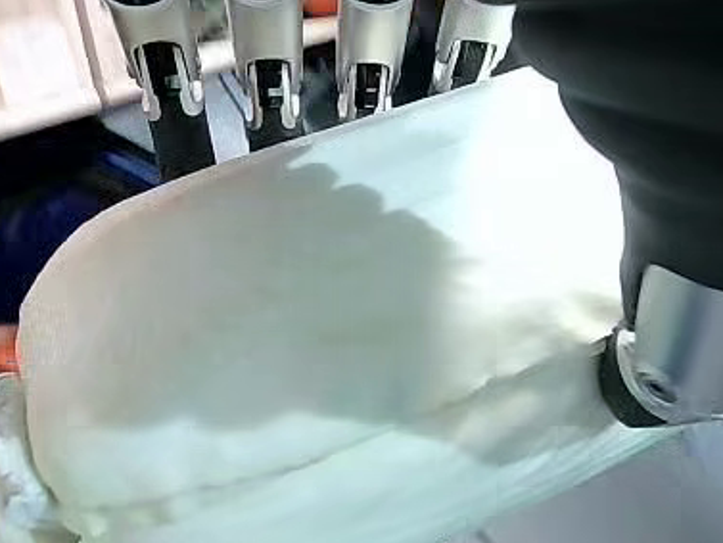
If you measured straight from point (474, 355) to point (549, 58) with a ruler, what would you get?
=> 5 cm.
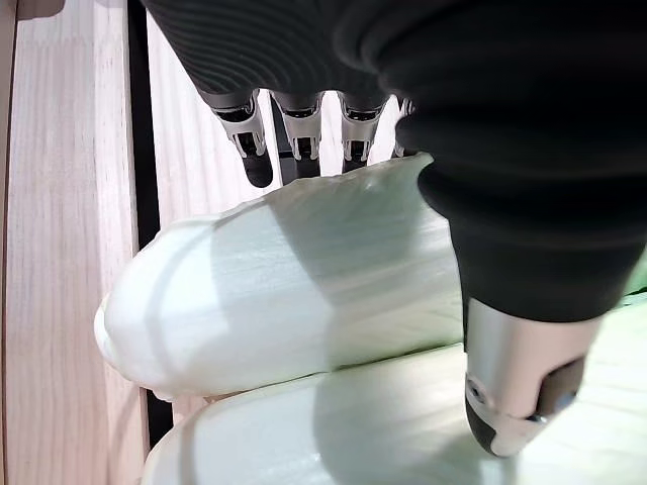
If you measured straight from point (248, 312) to point (289, 470) with a ruler, what would you get?
=> 5 cm.
